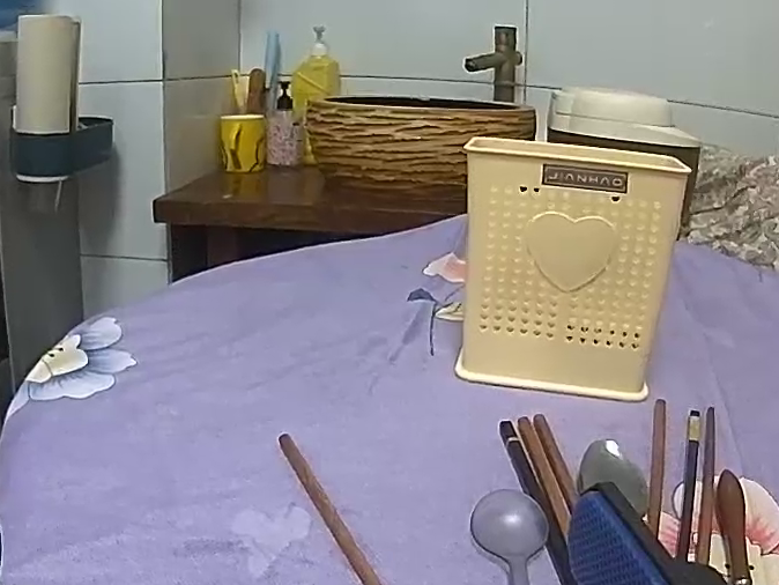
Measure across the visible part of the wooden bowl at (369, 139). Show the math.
Physical size ≈ 13.2 cm
Edge pixels: (421, 98), (421, 189)
Apparent size = 189 - 98 = 91 px
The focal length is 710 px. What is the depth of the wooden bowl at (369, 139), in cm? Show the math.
Depth = focal length · physical size / apparent size = 710 · 13.2 / 91 = 103.0 cm
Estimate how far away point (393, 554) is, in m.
0.293
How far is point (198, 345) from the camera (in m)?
0.506
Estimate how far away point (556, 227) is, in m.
0.406
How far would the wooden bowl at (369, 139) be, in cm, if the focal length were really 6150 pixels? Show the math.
Depth = focal length · physical size / apparent size = 6150 · 13.2 / 91 = 892.1 cm
